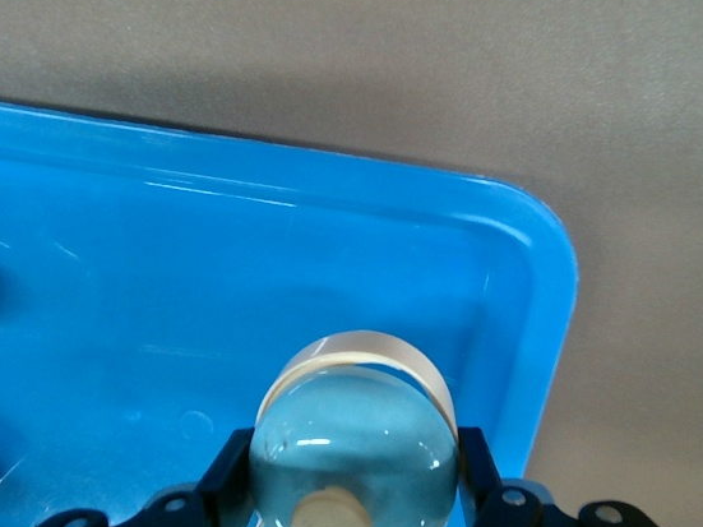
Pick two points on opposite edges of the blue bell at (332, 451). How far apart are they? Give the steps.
Actual size ≈ 5.6 cm
Endpoints: (249, 451), (458, 451)
Size in pixels = 458 − 249 = 209 px
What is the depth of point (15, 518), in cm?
24.9
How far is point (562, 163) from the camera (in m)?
0.18
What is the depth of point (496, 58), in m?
0.17
